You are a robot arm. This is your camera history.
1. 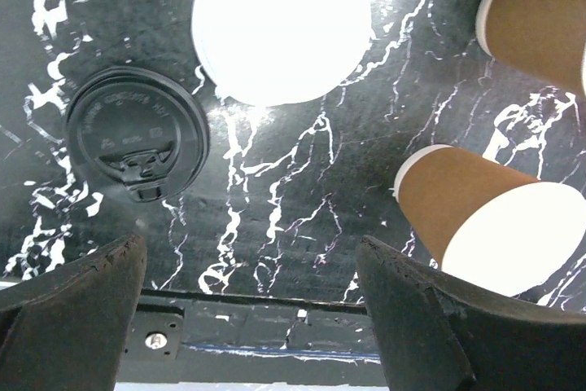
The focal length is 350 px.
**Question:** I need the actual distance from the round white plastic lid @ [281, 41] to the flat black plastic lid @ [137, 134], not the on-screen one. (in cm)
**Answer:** 10.3 cm

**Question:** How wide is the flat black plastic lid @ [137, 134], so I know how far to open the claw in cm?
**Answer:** 8.7 cm

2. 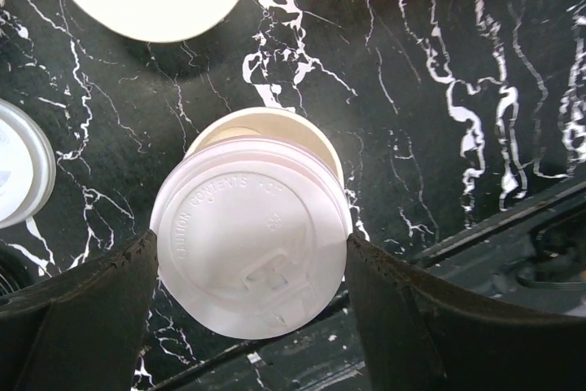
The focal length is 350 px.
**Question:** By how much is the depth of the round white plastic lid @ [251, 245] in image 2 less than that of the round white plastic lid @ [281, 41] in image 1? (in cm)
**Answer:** 6.3 cm

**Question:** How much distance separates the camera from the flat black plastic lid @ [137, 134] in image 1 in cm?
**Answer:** 21.6 cm

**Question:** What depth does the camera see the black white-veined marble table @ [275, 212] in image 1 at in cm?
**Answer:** 28.4 cm

